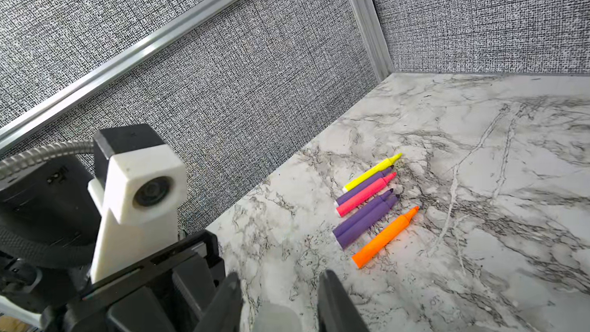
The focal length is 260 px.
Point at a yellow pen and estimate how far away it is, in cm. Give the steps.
Pixel: (388, 162)
Endpoints: (344, 188), (401, 154)
Span in pixels = sqrt((401 - 344)**2 + (188 - 154)**2) = 66 px
Actual span ~ 12.0 cm
Depth = focal length * actual span / span in pixels = 260 * 12.0 / 66 = 47.3 cm
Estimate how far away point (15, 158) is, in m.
0.17
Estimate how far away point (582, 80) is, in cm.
39.7
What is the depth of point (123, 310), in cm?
13.1
